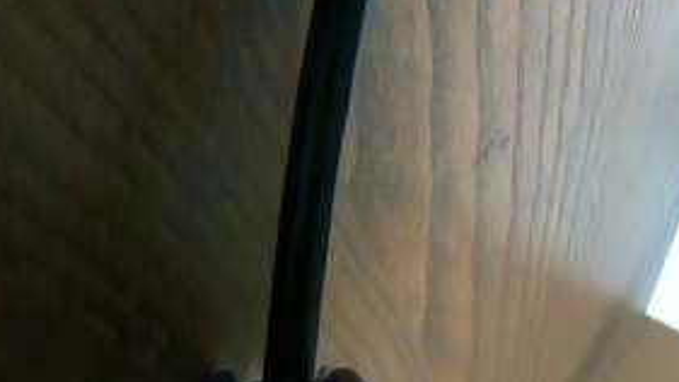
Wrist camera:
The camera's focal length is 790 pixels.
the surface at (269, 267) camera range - 95 millimetres
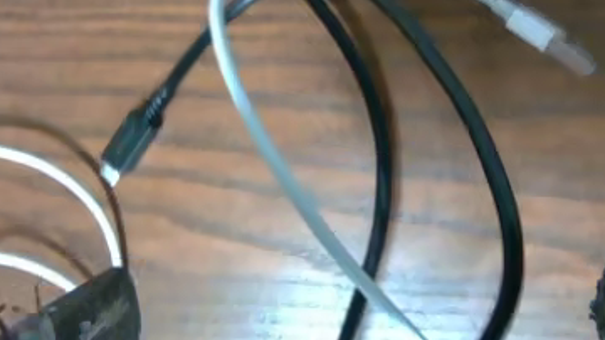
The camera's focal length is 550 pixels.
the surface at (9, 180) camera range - 215 millimetres
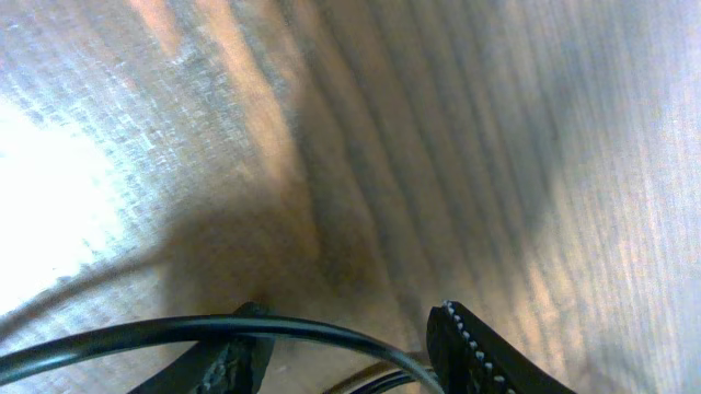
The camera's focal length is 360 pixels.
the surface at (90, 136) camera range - 76 millimetres
